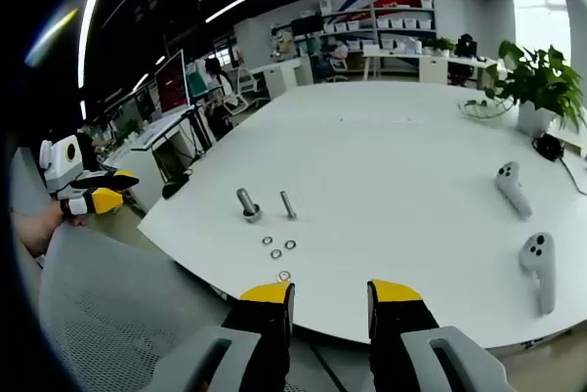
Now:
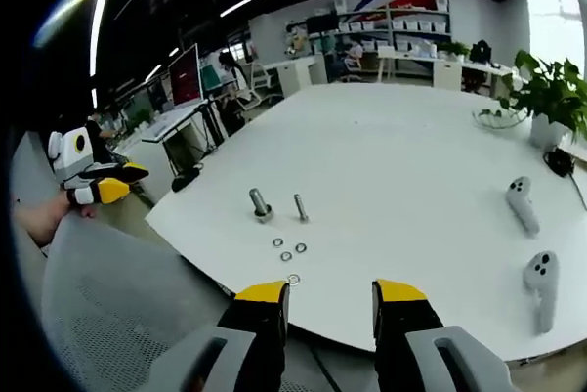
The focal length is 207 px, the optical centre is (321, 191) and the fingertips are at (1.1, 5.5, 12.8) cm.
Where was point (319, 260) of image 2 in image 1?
[311, 258]
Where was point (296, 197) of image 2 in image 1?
[282, 195]
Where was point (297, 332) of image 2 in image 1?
[298, 331]
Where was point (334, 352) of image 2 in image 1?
[334, 348]
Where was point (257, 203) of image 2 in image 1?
[245, 203]
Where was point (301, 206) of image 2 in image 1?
[288, 203]
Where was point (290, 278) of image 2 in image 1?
[281, 275]
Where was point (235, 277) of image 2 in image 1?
[227, 278]
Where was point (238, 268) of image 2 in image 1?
[231, 270]
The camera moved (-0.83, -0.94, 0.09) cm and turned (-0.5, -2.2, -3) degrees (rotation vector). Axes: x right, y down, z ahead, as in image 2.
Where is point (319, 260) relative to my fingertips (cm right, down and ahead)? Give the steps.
Match in image 1: (311, 258)
Lens distortion: small
Corrected for the turn = (311, 258) rotated by (0.5, 2.2, 3) degrees = (316, 256)
Shift in y = 256 - 260 = -4 px, too small to triangulate
Depth ≈ 30.3 cm
Right of the camera ≈ -0.2 cm
Down from the camera ≈ 10.5 cm
From the fingertips = (right, down, depth) - fingertips = (-0.2, 10.5, 30.3) - (1.1, 5.5, 12.8) = (-1.3, 5.0, 17.5) cm
Between the fingers? no
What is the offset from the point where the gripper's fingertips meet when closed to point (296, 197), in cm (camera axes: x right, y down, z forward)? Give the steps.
Match in image 1: (282, 195)
Lens distortion: small
Corrected for the turn = (282, 195) rotated by (0.5, 2.2, 3) degrees = (290, 191)
Shift in x = 290 - 296 = -6 px, too small to triangulate
Depth ≈ 33.4 cm
Right of the camera = (x - centre x) × depth / focal length = (296 - 321) × 33.4 / 207 = -4.0 cm
Down from the camera = (y - centre y) × depth / focal length = (197 - 191) × 33.4 / 207 = 1.0 cm
From the fingertips = (right, down, depth) - fingertips = (-4.0, 1.0, 33.4) - (1.1, 5.5, 12.8) = (-5.1, -4.5, 20.6) cm
Between the fingers? no
